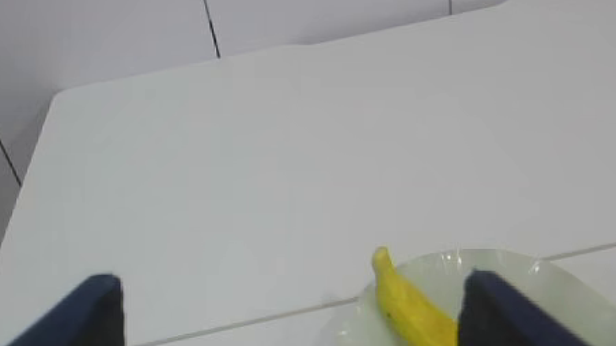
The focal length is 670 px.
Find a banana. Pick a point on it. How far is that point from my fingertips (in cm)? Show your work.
Where the fingertips would meet: pixel (290, 320), depth: about 12.0 cm
Banana: pixel (418, 322), depth: about 54.9 cm
Ahead = object depth - fingertip depth = 54.9 - 12.0 = 42.9 cm
Right of the fingertips: about 11.2 cm
Down from the fingertips: about 11.4 cm
Total distance = sqrt(ahead^2 + right^2 + down^2) = sqrt(42.9^2 + 11.2^2 + 11.4^2) = 45.8 cm
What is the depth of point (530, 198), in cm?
72.0
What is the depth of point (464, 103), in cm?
90.0
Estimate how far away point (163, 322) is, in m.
0.66
